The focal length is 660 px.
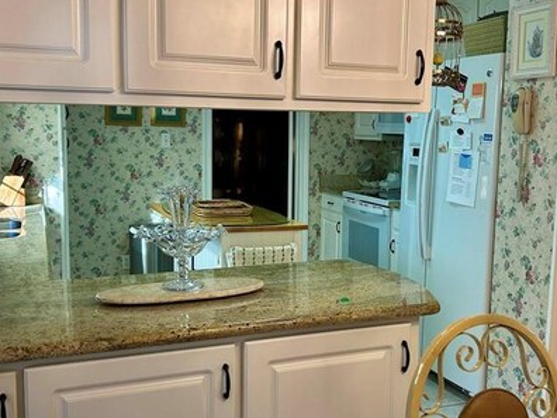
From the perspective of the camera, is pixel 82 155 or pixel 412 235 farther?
pixel 82 155

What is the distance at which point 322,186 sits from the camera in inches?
220

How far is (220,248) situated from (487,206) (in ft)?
4.70

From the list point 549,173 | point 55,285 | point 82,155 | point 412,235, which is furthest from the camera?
point 82,155

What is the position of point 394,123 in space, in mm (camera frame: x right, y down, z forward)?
(844, -622, 4729)

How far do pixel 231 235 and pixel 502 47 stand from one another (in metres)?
1.74

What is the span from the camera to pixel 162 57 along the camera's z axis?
175cm

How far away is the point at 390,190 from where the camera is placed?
4.85 meters

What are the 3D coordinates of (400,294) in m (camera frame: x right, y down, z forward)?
(0.38, 0.27, 2.03)

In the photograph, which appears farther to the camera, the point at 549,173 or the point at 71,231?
the point at 71,231

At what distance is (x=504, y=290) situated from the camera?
3.30 metres

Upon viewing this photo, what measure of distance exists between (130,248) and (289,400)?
373cm

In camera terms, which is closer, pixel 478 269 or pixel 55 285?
pixel 55 285

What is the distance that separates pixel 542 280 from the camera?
301 centimetres

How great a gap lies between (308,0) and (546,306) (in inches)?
75.6

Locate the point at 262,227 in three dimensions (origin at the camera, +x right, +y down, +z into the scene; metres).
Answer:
(-0.09, 0.10, 3.55)

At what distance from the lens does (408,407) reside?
1.34 meters

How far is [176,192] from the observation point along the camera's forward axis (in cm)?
202

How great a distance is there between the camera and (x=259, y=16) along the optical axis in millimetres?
1826

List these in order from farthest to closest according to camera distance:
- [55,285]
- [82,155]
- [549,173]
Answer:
[82,155]
[549,173]
[55,285]

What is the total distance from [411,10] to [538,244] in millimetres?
1552

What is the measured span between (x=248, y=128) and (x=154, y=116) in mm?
901

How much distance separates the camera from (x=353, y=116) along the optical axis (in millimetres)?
5603
